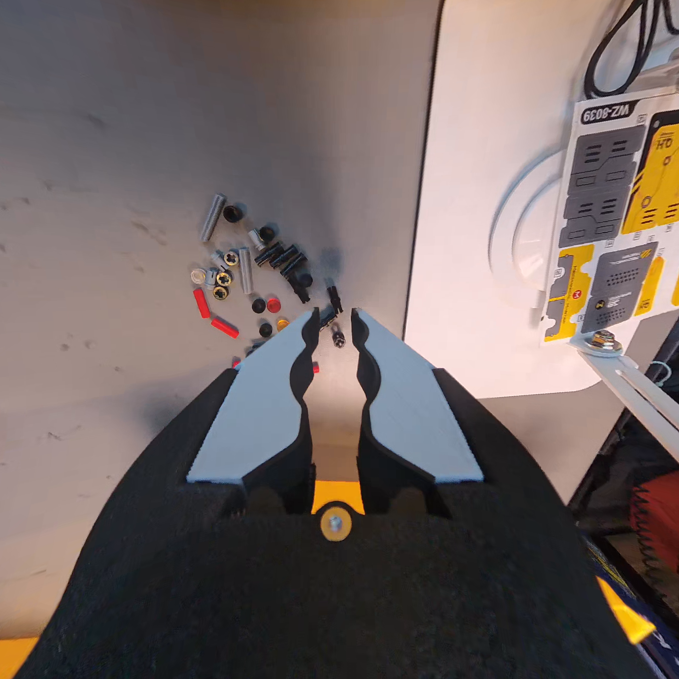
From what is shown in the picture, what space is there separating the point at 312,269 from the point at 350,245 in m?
0.02

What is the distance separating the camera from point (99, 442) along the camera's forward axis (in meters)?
0.19

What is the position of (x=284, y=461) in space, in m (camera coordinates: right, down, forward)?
(-0.013, 0.029, 0.067)

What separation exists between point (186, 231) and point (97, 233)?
41 mm

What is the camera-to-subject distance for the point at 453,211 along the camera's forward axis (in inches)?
5.96

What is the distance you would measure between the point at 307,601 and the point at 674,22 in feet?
0.81

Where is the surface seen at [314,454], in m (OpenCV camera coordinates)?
(-0.019, 0.089, 0.218)

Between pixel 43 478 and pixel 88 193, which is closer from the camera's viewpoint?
pixel 88 193

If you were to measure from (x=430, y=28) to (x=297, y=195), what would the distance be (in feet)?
0.29

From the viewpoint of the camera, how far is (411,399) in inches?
3.27

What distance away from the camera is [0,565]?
0.739 feet

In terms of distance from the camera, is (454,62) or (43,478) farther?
(43,478)

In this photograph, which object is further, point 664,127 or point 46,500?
point 46,500

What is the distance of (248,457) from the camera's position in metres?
0.07

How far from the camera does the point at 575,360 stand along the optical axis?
0.21 m

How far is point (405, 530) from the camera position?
51 millimetres

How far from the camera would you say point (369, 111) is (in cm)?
13.2
